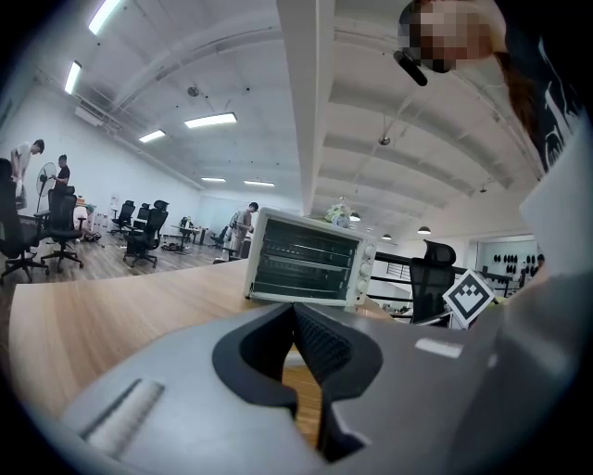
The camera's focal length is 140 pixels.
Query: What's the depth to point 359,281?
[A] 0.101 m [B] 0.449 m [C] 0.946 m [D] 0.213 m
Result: B
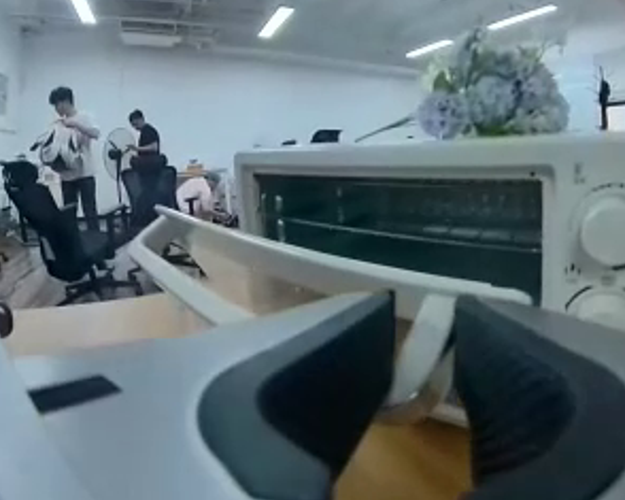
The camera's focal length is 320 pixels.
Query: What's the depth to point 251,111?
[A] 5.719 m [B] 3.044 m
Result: A
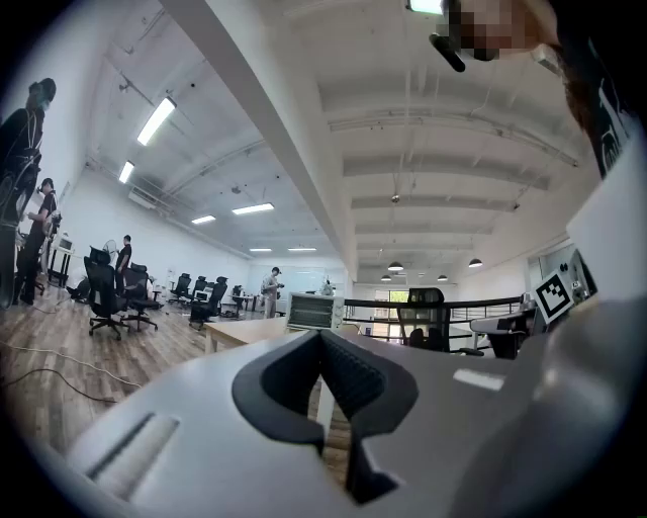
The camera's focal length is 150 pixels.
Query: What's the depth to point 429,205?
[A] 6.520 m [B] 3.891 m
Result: B
